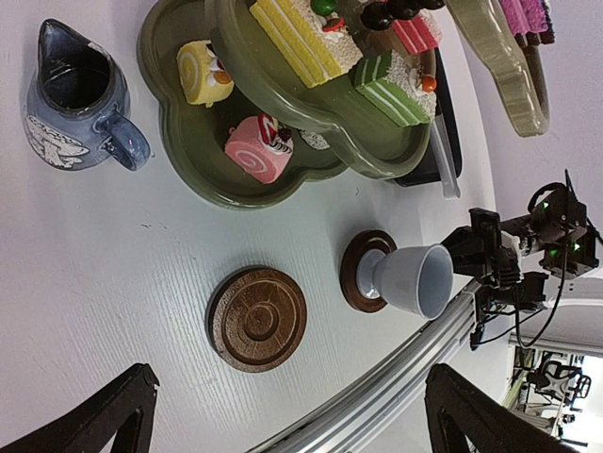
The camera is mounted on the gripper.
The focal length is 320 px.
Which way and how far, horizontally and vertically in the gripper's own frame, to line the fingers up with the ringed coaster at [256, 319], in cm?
left 3.6 centimeters, down 13.4 centimeters
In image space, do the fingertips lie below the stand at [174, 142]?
yes
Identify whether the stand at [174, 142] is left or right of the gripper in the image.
left
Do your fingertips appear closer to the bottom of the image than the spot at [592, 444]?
no
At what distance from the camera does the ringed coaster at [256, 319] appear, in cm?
31.1 centimeters
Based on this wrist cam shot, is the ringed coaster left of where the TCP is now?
yes
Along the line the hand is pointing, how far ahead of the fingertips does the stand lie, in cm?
20.1 centimeters
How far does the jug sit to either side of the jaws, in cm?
left 14.6 centimeters
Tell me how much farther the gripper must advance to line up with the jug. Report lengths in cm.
11.3 centimeters
